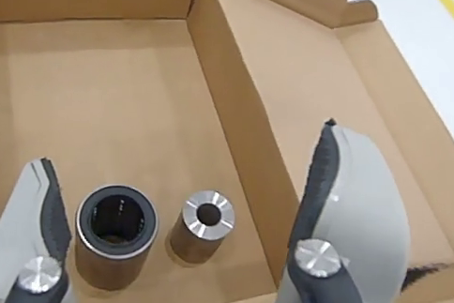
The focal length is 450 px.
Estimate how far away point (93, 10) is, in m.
0.445
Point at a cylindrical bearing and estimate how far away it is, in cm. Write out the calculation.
Position in the image: (205, 219)
Edges: (176, 257), (224, 196)
Size in pixels = √((224 − 176)² + (257 − 196)²) = 78 px
True size ≈ 6.1 cm
Depth = focal length × true size ÷ size in pixels = 450 × 6.1 ÷ 78 = 35.2 cm
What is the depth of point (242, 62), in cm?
38.7
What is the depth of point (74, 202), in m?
0.354
